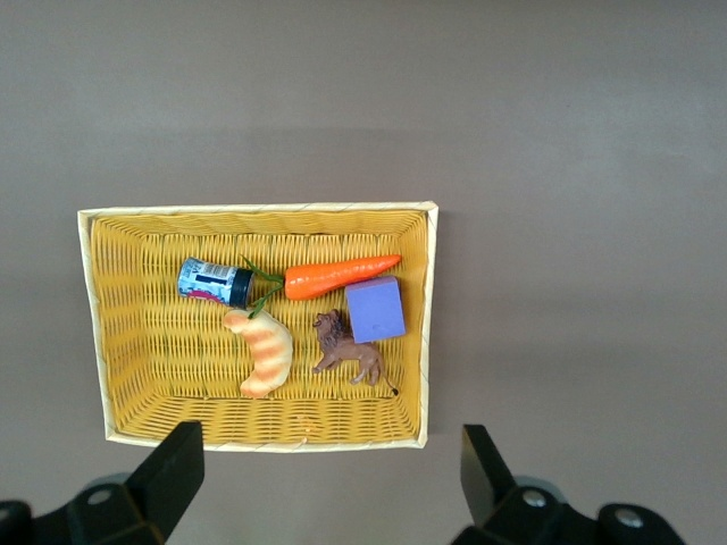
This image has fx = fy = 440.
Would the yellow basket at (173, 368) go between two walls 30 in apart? Yes.
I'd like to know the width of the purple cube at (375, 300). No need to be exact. 2 in.
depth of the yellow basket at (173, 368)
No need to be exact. 22 in.
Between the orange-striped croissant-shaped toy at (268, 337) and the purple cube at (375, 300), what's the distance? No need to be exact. 5 in.
